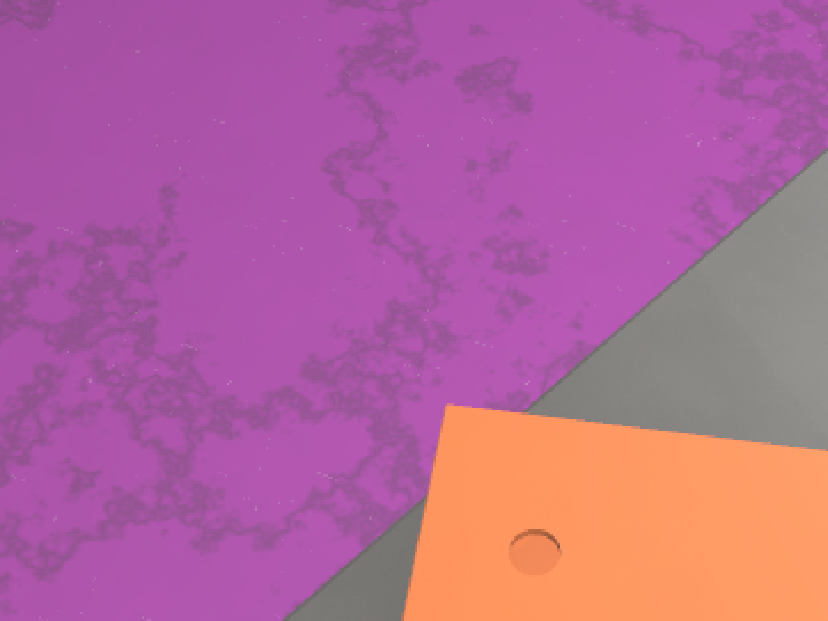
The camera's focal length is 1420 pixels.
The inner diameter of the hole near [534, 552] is 12 mm.
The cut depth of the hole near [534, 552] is 3 mm.
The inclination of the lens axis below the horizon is 55 deg.
